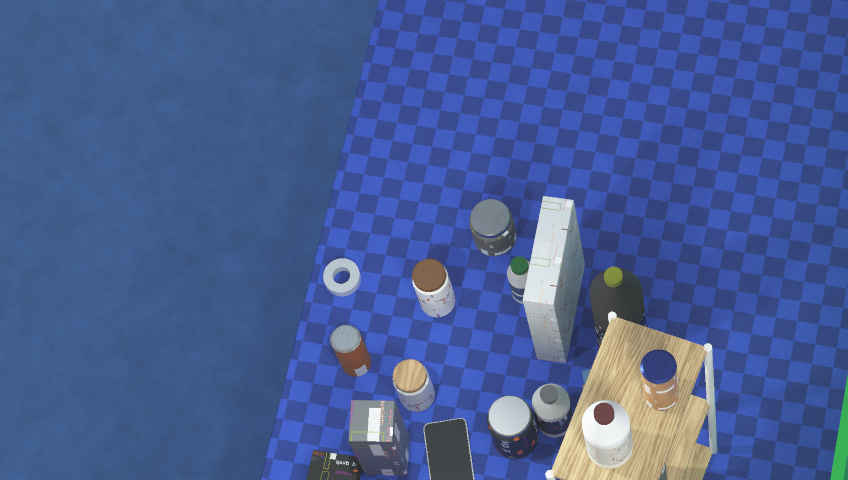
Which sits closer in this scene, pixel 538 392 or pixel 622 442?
pixel 622 442

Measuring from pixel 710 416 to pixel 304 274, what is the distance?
1509 millimetres

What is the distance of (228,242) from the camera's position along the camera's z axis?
5.383 metres

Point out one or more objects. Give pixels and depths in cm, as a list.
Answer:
- jar (492, 227): 431.7 cm

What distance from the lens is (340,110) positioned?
17.944 ft

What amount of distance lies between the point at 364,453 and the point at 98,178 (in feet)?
5.059

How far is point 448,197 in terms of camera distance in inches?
175.38

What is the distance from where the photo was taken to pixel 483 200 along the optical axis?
4338mm

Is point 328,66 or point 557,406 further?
point 328,66

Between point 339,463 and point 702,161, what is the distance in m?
0.845

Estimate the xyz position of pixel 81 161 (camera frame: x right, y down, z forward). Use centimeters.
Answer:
(-76.1, -17.4, 550.2)

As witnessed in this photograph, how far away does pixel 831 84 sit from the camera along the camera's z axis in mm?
4445

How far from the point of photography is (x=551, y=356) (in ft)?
14.071

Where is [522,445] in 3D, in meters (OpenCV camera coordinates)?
(0.167, 0.348, 4.189)

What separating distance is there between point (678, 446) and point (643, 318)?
0.976ft

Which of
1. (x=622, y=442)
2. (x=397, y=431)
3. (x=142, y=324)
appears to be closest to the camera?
(x=622, y=442)

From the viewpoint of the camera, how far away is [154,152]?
18.004 feet

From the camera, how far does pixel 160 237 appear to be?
5.408 metres
